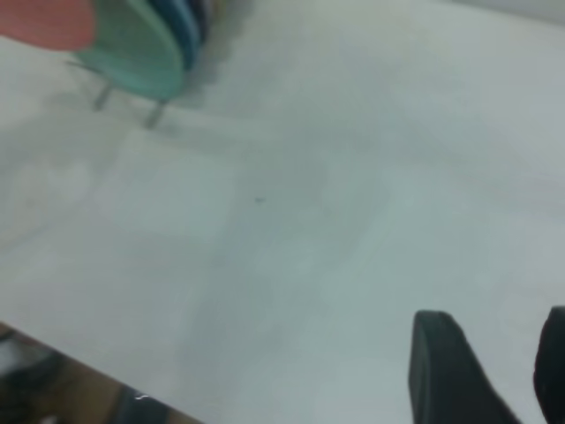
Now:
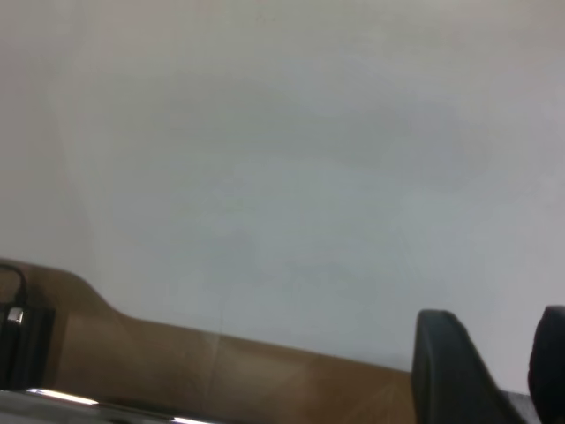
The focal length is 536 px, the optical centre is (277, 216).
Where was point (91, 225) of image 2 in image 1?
[231, 399]
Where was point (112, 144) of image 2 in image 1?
[257, 336]
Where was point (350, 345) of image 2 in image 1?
out of view
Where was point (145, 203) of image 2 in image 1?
[273, 390]
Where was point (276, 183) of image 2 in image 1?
[378, 395]
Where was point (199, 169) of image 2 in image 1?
[319, 370]
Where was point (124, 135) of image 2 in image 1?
[267, 330]
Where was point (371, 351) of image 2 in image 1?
out of view
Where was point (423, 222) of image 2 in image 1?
out of view
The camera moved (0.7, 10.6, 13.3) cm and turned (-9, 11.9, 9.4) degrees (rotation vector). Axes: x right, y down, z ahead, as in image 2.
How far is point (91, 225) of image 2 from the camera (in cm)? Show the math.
Same point in image 1: (231, 399)
Lens distortion: small
Without the rotation = (231, 399) rotated by (9, -11.9, -9.4) degrees = (144, 328)
Disparity in y = 328 - 225 = 103 px
Pixels from centre = 328 - 216 = 112 px
Depth = (focal length * move down - pixels from centre * move ahead) / disparity = (536 * 10.6 - 112 * 13.3) / 103 = (5681.6 - 1489.6) / 103 = 4192 / 103 = 40.7 cm
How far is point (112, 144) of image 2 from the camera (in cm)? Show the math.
Same point in image 1: (257, 336)
Lens distortion: small
Without the rotation = (257, 336) rotated by (9, -11.9, -9.4) degrees = (158, 263)
Disparity in y = 263 - 144 = 119 px
Pixels from centre = 263 - 216 = 47 px
Depth = (focal length * move down - pixels from centre * move ahead) / disparity = (536 * 10.6 - 47 * 13.3) / 119 = (5681.6 - 625.1) / 119 = 5056.5 / 119 = 42.5 cm
